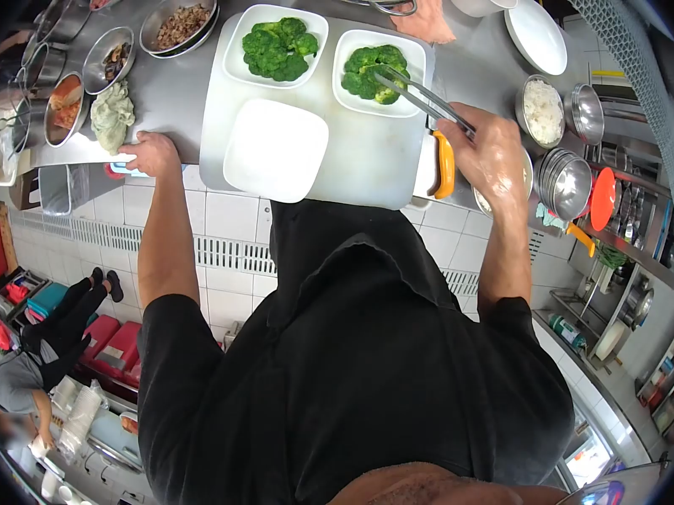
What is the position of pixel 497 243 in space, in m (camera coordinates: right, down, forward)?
(0.193, -0.010, 0.269)

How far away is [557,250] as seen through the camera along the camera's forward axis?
1749mm

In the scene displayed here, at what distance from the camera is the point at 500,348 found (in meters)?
0.210

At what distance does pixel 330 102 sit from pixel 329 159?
0.102 m

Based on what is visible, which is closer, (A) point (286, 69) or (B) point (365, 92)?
(A) point (286, 69)

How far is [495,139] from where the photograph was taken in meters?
0.200

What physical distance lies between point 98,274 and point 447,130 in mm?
2187

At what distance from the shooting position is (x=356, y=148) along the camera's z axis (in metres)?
0.413

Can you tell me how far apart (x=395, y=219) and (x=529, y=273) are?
0.247m

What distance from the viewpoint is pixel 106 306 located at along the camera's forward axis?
141.6 centimetres

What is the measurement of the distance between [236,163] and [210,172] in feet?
0.234

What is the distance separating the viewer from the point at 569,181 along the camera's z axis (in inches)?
16.43

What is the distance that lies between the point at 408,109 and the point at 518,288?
0.334m

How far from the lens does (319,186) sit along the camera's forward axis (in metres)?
0.434

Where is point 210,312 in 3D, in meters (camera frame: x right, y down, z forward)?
(-0.848, 0.405, 1.552)

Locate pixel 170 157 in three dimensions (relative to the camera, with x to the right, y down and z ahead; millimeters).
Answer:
(-291, -165, 362)

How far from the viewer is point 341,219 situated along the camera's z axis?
1.440ft

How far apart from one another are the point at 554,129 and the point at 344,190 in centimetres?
50.1

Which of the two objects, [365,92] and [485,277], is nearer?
[485,277]

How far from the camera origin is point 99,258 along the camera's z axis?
1299 millimetres
